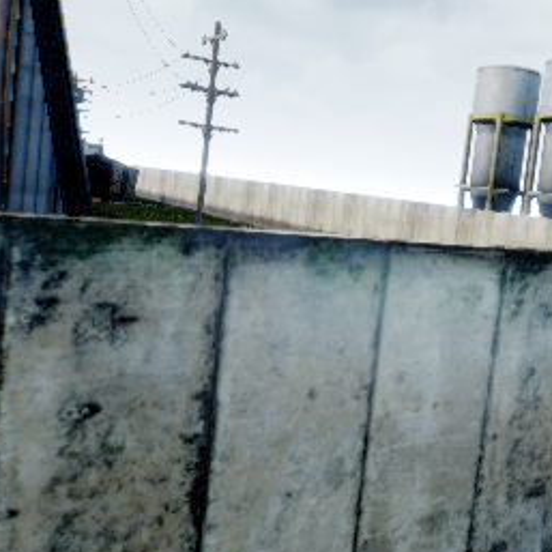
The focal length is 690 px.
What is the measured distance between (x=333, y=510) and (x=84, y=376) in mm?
2113

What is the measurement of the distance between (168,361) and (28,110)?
17.9 m

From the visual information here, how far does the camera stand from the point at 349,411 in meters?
4.97

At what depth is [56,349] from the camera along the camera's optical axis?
398 centimetres

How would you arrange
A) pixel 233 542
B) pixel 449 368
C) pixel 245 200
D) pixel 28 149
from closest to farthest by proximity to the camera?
pixel 233 542
pixel 449 368
pixel 28 149
pixel 245 200

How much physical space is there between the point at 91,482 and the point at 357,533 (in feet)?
6.81

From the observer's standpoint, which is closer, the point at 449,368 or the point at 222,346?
the point at 222,346

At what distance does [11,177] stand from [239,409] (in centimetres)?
1770

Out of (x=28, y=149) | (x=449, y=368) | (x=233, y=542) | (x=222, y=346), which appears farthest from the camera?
(x=28, y=149)

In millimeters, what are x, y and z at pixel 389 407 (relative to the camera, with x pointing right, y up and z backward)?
(879, -977, -5143)

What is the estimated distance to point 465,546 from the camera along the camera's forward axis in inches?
228

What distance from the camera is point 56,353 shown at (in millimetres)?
3984

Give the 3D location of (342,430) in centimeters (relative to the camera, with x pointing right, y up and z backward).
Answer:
(51, -110, -498)

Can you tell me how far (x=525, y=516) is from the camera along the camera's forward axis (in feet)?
20.0

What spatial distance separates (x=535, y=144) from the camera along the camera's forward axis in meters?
38.0

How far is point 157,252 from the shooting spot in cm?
413

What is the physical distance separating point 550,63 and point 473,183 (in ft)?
29.6

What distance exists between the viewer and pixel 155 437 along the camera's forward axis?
4332 millimetres

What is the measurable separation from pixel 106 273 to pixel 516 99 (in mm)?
41143

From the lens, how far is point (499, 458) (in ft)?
19.0

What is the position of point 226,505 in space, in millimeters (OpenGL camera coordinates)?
(-286, -1484, -4642)

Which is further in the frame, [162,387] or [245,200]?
[245,200]

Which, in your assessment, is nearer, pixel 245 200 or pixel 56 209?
pixel 56 209
